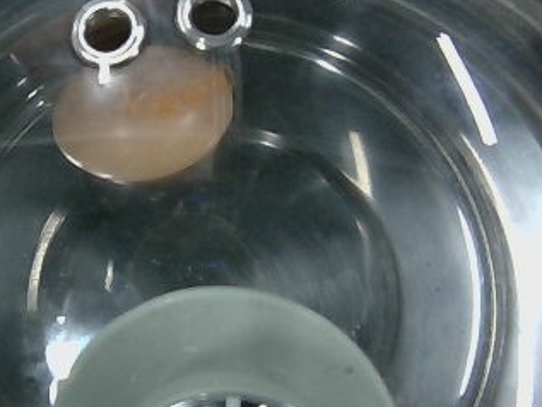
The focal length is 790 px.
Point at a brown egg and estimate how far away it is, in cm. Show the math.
Location: (142, 120)
Opposite edges: (59, 144), (231, 88)
Apparent size = √((231 - 59)² + (144 - 88)²) = 181 px
Real size ≈ 5.6 cm
Distance = focal length × real size / apparent size = 790 × 5.6 / 181 = 24.4 cm
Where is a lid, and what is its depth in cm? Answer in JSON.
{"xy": [310, 100], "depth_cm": 24.3}
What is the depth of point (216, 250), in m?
0.267
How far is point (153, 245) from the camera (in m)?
0.266
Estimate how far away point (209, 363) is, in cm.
15.3
